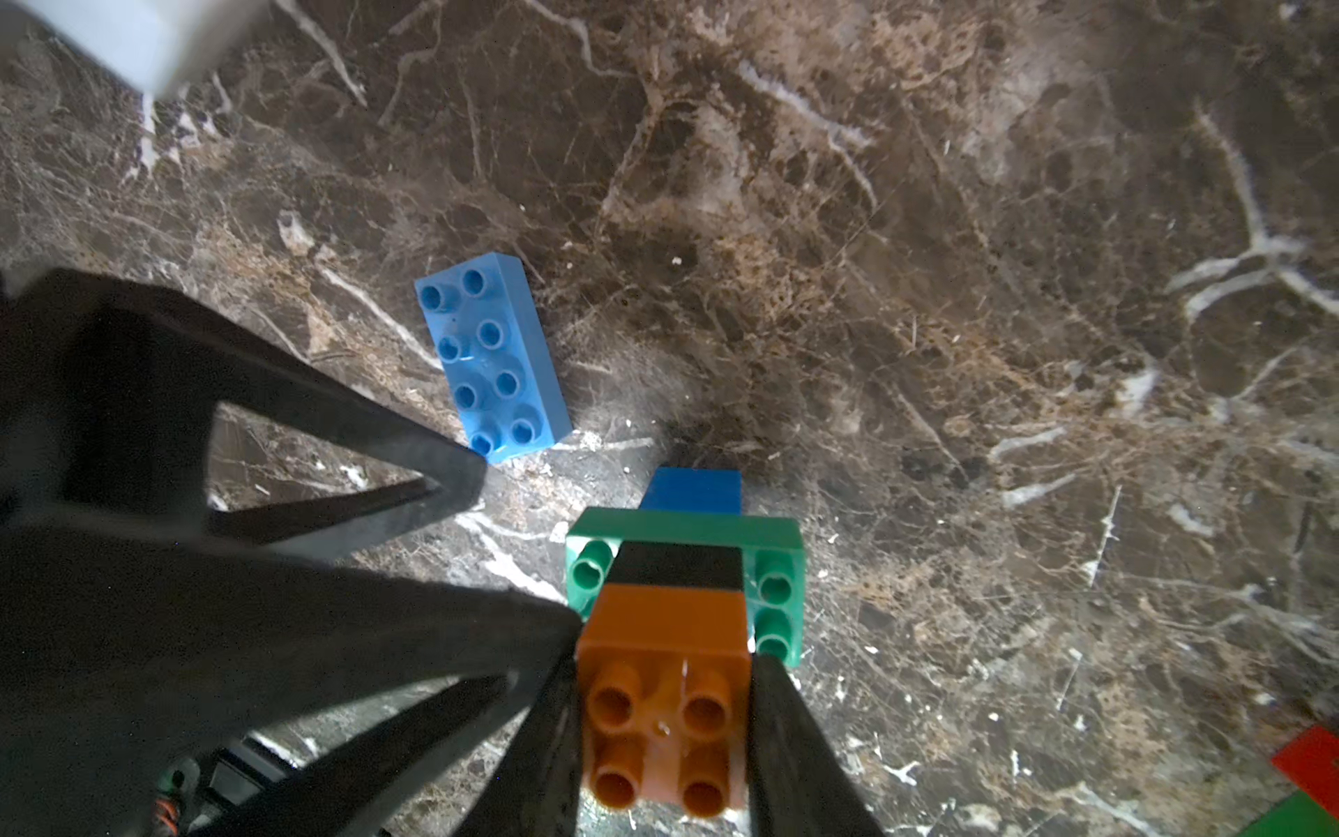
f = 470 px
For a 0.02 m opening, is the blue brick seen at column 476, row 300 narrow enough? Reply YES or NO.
NO
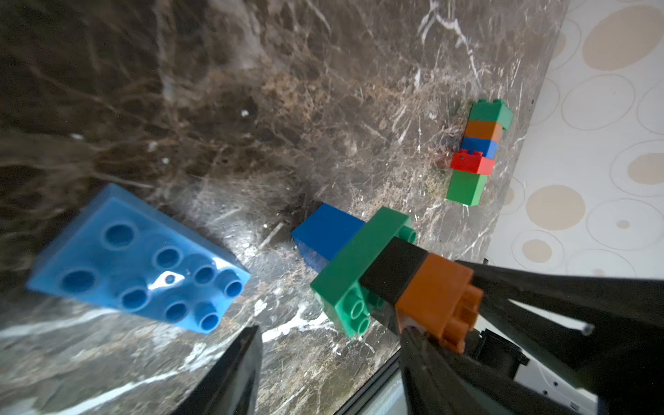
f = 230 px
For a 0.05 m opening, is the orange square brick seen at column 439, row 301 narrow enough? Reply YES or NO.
YES
